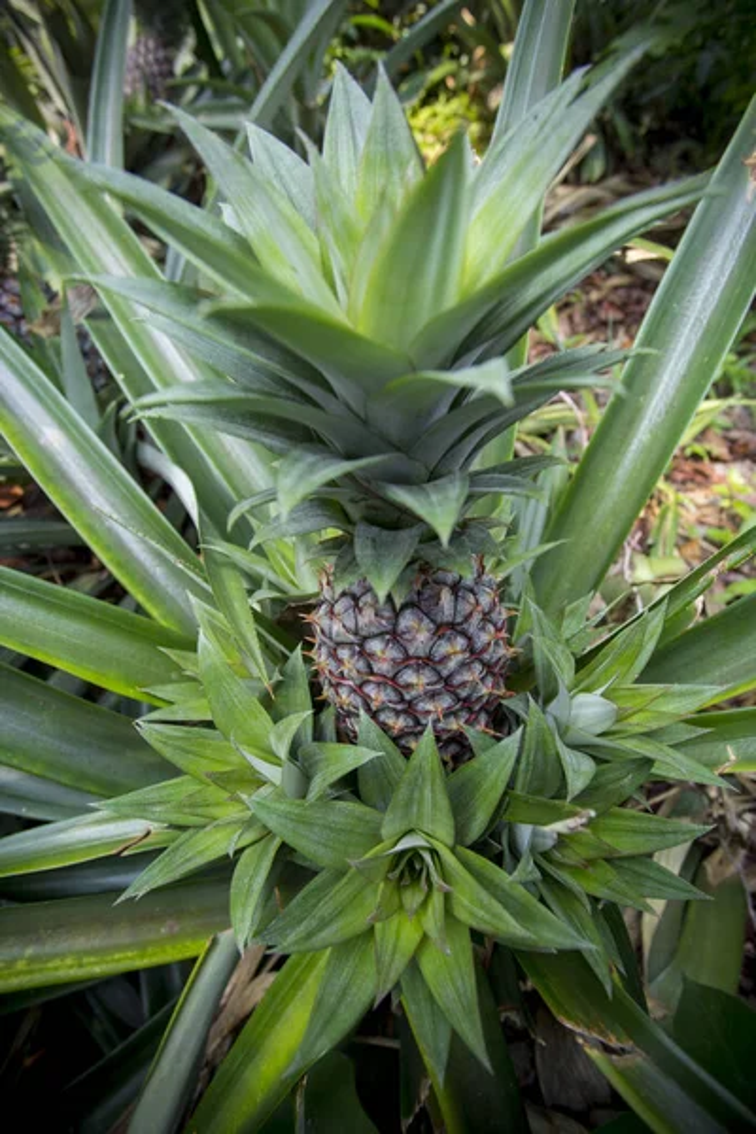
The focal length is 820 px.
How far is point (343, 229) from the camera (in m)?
0.376
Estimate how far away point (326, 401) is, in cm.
40.7
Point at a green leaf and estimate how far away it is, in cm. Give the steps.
Position in the image: (541, 276)
Opposite edges: (416, 363), (704, 178)
Apparent size = √((704 − 416)² + (363 − 178)²) = 342 px
Physical size ≈ 15.0 cm
Distance = focal length × physical size ÷ apparent size = 820 × 15.0 ÷ 342 = 36.0 cm
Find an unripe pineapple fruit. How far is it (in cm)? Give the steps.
Position in the image: (384, 375)
Opposite edges: (378, 74), (407, 749)
Apparent size = √((407 − 378)² + (749 − 74)²) = 676 px
Physical size ≈ 32.0 cm
Distance = focal length × physical size ÷ apparent size = 820 × 32.0 ÷ 676 = 38.8 cm
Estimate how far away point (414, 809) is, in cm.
43.6
